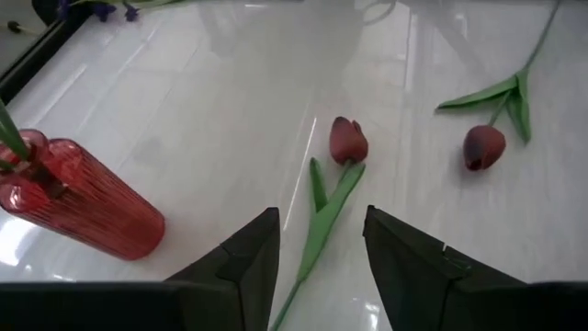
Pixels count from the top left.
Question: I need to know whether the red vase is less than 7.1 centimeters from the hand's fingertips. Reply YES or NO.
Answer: NO

